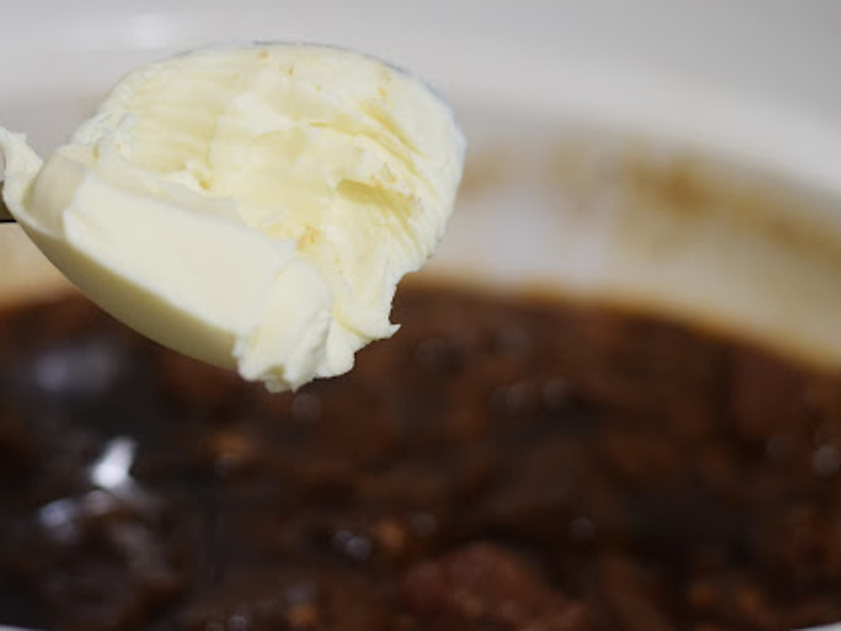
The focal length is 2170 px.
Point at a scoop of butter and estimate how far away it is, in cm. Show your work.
Position in the image: (247, 201)
Edge pixels: (15, 213), (455, 193)
Size in the image = sqrt((455 - 15)^2 + (213 - 193)^2) = 440 px
Actual size ≈ 6.6 cm
Distance = focal length * actual size / size in the image = 2170 * 6.6 / 440 = 32.5 cm
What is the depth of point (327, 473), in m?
0.420
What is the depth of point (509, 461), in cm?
42.4
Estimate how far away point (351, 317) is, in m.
0.318
